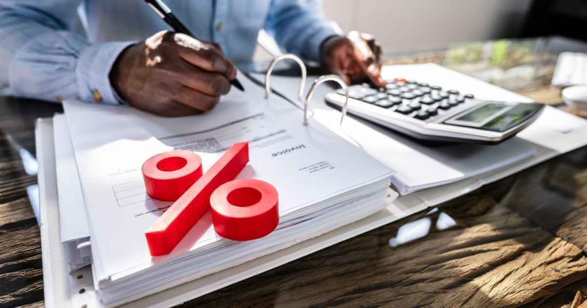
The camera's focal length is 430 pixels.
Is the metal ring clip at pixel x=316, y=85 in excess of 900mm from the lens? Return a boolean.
false
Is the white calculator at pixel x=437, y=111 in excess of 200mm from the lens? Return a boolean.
true
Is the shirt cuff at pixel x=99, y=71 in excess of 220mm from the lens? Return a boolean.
true
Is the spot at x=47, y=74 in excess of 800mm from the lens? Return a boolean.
false
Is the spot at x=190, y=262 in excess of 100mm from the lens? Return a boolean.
true
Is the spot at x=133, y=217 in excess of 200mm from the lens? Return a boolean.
true
